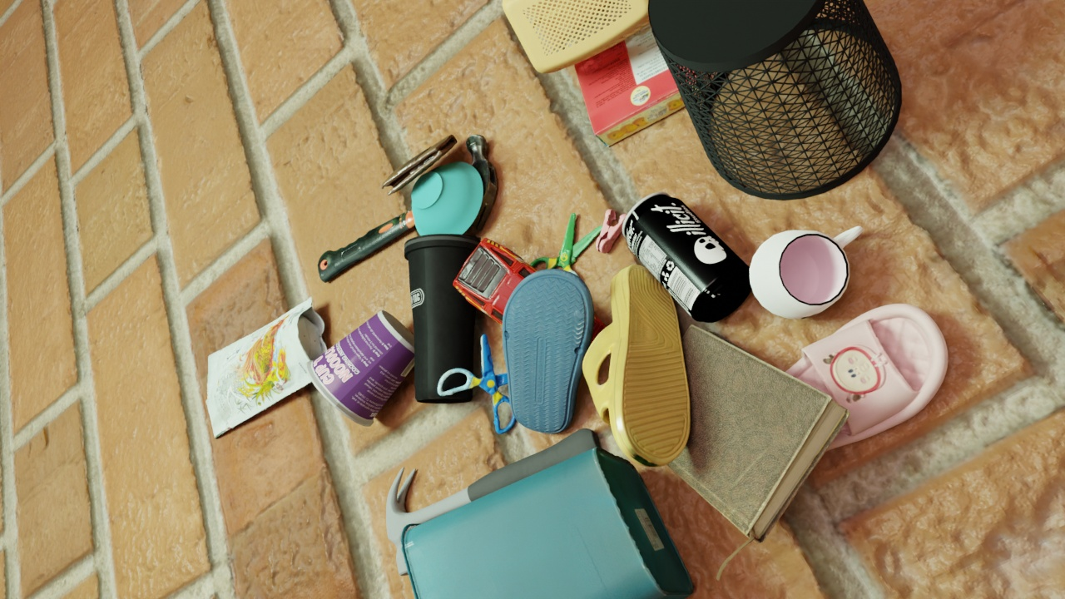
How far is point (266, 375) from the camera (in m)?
1.159
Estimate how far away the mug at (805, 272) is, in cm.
77.5
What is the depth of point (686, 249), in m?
0.805
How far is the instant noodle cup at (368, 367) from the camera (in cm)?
103.9
